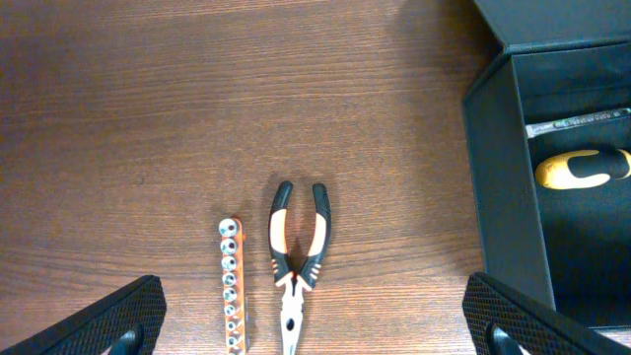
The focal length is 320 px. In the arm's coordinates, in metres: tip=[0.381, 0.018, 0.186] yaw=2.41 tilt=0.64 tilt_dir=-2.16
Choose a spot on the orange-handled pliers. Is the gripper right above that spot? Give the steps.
Orange-handled pliers: pixel (299, 280)
Where the gripper would land: (337, 253)
Error right in the picture ≈ -0.031 m
Error up in the picture ≈ -0.022 m
Picture right, in the arm's axes = (cos(yaw), sin(yaw)) = (cos(2.41), sin(2.41)) = (-0.744, 0.668)
Picture up, in the arm's axes = (-sin(yaw), cos(yaw)) = (-0.668, -0.744)
Move = error right * picture right + error up * picture up = -0.031 * (-0.744, 0.668) + (-0.022) * (-0.668, -0.744) = (0.038, -0.004) m
New position = tip + move = (0.381, 0.018) + (0.038, -0.004) = (0.419, 0.014) m
Distance to move = sqrt(0.038^2 + (-0.004)^2) = 0.038 m
Lined up (within 0.02 m)? 0.038 >= 0.02, so no
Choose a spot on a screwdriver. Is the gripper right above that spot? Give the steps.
Screwdriver: pixel (579, 169)
Where the gripper would land: (337, 253)
Error right in the picture ≈ 0.191 m
Error up in the picture ≈ 0.070 m
Picture right, in the arm's axes = (cos(yaw), sin(yaw)) = (cos(2.41), sin(2.41)) = (-0.744, 0.668)
Picture up, in the arm's axes = (-sin(yaw), cos(yaw)) = (-0.668, -0.744)
Move = error right * picture right + error up * picture up = 0.191 * (-0.744, 0.668) + 0.070 * (-0.668, -0.744) = (-0.189, 0.076) m
New position = tip + move = (0.381, 0.018) + (-0.189, 0.076) = (0.192, 0.094) m
Distance to move = sqrt((-0.189)^2 + 0.076^2) = 0.204 m
Lined up (within 0.02 m)? 0.204 >= 0.02, so no
